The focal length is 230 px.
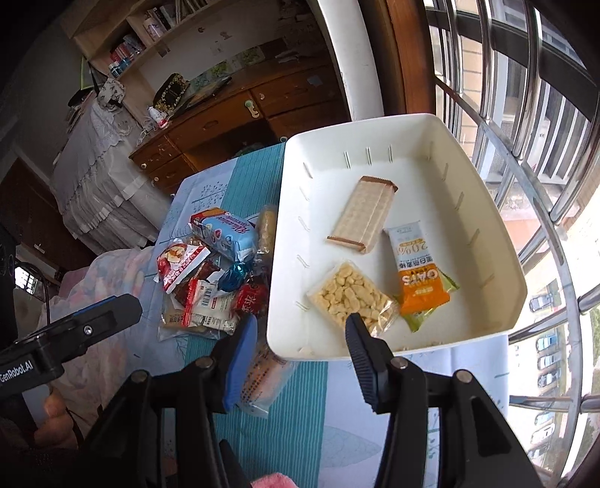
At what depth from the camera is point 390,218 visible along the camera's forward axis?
0.994 ft

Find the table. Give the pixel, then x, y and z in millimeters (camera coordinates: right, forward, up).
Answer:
(270, 432), at (-38, 225, -215)

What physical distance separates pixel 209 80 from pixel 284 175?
1.372 metres

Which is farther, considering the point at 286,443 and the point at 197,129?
the point at 197,129

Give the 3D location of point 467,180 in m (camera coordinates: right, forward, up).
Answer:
(0.210, 0.220, 0.099)

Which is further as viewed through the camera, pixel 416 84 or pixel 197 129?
pixel 197 129

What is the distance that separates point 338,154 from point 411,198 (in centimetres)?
13.9

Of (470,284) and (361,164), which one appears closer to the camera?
(470,284)

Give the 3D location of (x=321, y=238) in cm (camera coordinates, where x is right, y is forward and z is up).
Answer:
(2.9, 32.3, 2.9)

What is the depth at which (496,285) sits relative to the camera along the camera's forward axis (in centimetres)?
18.0

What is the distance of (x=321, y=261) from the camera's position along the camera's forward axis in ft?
1.009

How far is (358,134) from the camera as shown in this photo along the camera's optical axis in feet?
1.025

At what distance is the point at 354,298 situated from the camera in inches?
9.40

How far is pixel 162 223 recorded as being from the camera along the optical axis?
1351mm

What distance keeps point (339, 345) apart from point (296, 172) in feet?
0.814

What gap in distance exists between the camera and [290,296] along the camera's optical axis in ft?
0.815

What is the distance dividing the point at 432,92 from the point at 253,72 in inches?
31.86

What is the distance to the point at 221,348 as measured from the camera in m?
0.088
